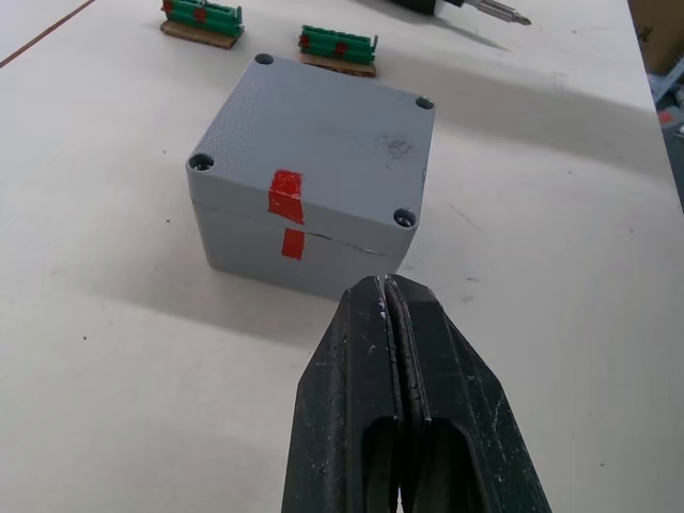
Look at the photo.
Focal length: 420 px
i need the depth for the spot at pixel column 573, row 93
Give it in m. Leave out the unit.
0.300
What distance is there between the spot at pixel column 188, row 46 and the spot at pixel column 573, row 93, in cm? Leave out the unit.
26.4
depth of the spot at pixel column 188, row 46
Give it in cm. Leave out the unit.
25.5
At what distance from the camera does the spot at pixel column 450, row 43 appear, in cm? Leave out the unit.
30.9
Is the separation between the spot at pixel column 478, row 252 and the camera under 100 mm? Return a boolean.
false
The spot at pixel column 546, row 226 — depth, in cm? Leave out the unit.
21.7
